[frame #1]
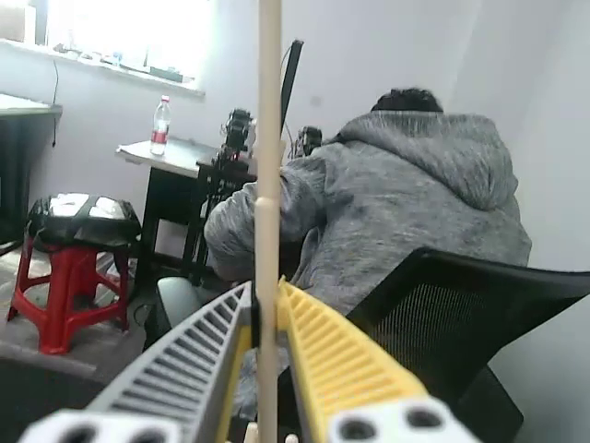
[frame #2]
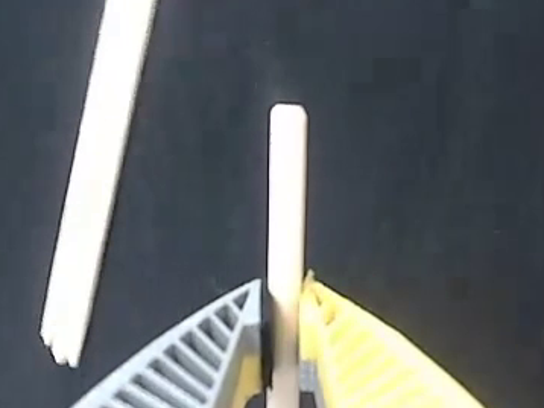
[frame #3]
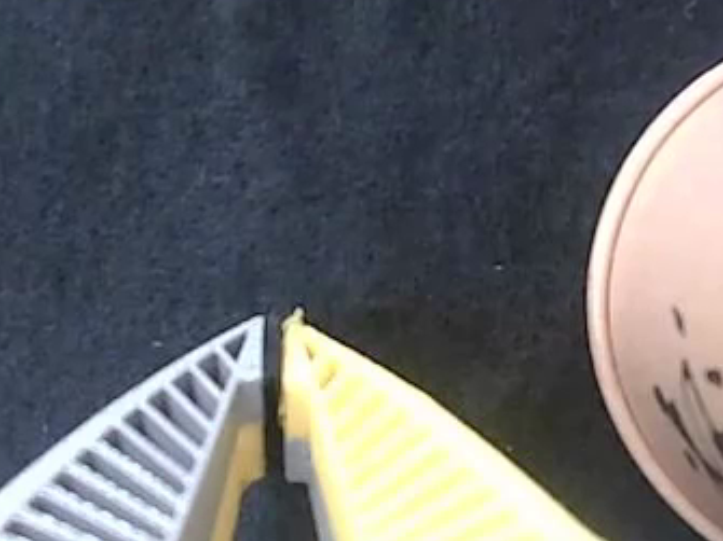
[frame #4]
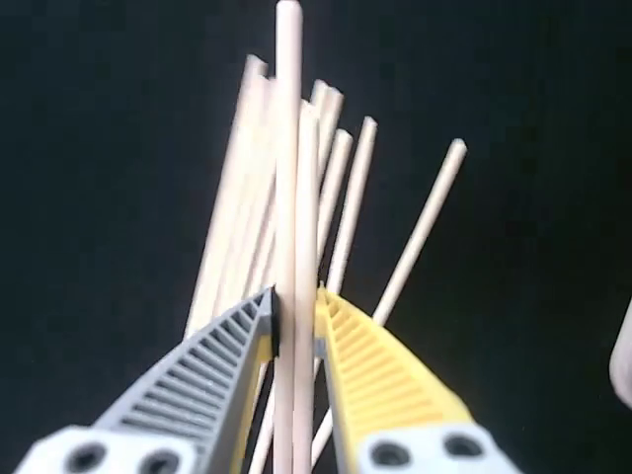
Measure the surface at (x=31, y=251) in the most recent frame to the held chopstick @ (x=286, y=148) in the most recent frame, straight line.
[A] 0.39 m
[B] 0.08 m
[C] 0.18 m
C
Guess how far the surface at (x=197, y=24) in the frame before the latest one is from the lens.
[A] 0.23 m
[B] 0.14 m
B
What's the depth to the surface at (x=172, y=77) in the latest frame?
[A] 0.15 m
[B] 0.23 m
B
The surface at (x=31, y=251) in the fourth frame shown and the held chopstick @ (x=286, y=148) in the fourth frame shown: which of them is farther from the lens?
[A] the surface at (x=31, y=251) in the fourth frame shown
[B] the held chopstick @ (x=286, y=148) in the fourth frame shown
A
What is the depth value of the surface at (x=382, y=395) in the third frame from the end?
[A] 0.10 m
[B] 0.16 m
A
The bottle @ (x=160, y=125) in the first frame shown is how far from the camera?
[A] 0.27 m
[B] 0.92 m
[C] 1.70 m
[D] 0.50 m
C
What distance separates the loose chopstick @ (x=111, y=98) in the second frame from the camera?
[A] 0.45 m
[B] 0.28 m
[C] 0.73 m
B
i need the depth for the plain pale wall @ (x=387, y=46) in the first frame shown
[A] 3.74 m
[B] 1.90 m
B
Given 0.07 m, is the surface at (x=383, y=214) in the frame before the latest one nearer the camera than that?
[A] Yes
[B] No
B
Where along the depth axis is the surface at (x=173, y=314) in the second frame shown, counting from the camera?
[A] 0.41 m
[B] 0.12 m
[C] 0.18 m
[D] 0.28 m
D
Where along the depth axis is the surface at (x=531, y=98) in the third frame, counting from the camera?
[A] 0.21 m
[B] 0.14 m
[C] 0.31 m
B
